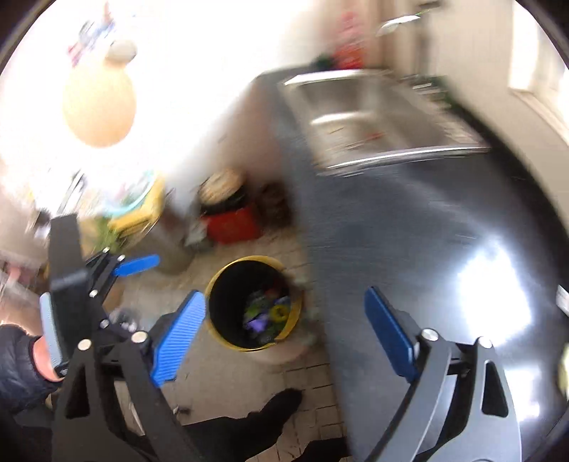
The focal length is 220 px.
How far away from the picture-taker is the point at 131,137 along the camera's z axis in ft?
2.55

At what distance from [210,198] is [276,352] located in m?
0.72

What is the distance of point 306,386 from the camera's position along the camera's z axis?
0.76 metres

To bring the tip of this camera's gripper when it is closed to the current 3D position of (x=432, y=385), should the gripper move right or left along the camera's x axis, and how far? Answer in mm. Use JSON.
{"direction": "right", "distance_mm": 47}

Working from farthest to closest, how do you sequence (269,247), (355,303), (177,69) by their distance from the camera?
1. (269,247)
2. (177,69)
3. (355,303)

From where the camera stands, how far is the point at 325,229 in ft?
0.89

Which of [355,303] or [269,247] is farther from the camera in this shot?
[269,247]

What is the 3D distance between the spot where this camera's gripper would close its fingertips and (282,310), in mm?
563

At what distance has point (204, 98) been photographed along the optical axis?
75.0 cm

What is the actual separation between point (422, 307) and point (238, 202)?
89.3 centimetres

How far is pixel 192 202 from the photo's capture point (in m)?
1.22

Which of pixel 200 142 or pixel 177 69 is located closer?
pixel 177 69

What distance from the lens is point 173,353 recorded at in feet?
0.24

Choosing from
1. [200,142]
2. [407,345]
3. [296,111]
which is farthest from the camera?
[200,142]

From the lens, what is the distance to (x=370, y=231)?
25.8cm

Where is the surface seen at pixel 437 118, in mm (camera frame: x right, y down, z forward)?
(357, -271, 370)

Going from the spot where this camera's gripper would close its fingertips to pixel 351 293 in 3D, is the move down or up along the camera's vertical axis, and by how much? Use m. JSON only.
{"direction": "down", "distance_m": 0.028}

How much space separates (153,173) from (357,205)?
972 millimetres

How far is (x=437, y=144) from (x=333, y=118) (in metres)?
0.40

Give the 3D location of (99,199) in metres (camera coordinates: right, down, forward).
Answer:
(-0.834, -0.151, 0.701)

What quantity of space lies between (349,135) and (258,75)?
46.1 cm

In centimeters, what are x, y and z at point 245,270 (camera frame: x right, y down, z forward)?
(-11.5, 10.5, 60.7)

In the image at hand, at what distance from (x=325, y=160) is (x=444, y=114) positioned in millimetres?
374

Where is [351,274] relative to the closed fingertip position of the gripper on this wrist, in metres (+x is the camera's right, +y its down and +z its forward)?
(0.072, 0.010, 0.105)

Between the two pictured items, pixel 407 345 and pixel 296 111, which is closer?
pixel 407 345

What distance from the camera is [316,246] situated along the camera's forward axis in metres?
0.26

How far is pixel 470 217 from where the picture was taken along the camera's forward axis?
237 millimetres
